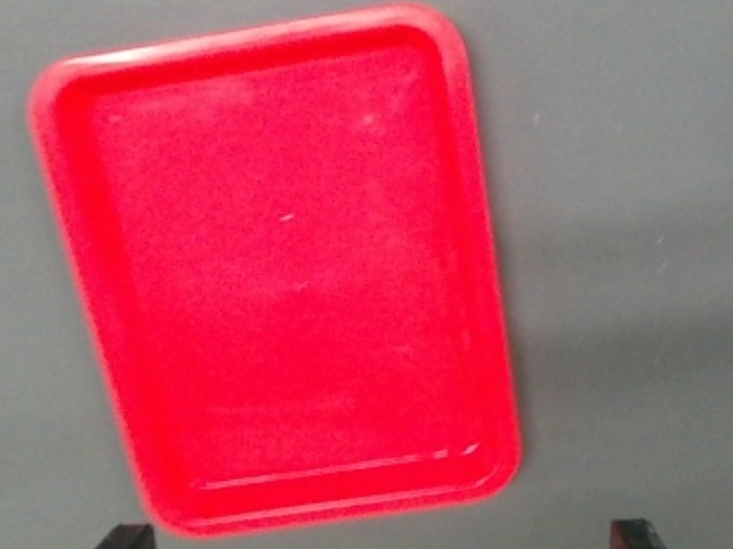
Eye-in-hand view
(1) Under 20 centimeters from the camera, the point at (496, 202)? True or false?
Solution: False
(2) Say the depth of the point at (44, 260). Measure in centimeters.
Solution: About 54.3 centimeters.
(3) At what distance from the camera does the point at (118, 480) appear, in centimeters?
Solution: Depth: 58.8 centimeters.
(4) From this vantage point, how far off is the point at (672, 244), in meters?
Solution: 0.504 meters, roughly.
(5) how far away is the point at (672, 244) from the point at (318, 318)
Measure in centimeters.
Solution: It comes to 24.5 centimeters.
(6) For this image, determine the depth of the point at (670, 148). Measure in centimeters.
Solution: 48.7 centimeters from the camera.
